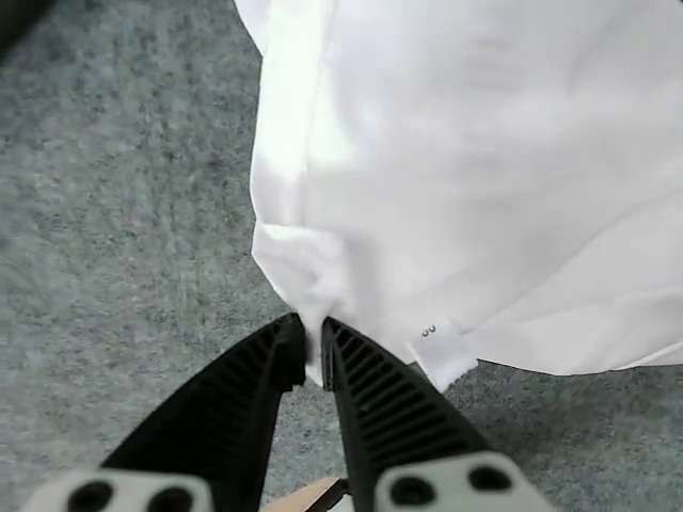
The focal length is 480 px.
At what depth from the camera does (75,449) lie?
241 mm

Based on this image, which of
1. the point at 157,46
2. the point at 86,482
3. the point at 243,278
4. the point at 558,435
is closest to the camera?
the point at 86,482

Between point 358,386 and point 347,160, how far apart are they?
0.279 ft

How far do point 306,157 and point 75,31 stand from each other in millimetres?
83

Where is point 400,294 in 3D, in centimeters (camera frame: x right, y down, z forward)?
(2.7, 1.7, 18.4)

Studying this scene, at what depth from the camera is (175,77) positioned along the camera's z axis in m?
0.162

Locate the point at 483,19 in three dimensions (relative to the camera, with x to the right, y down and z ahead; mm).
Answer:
(48, -72, 152)

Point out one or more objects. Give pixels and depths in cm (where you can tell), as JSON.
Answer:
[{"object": "small white tag", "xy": [443, 353]}, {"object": "white shirt", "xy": [480, 160], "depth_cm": 16.6}]

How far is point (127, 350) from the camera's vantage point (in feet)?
0.695

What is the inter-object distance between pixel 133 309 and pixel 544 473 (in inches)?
8.69

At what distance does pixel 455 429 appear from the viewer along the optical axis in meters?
0.087

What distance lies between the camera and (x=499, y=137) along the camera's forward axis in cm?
16.3

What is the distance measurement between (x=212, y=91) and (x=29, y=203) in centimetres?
8.3

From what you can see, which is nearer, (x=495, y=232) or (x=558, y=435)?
(x=495, y=232)

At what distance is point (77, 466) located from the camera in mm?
246

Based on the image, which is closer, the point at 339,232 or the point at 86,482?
the point at 86,482

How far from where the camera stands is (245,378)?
0.104 m

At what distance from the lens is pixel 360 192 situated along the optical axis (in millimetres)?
168
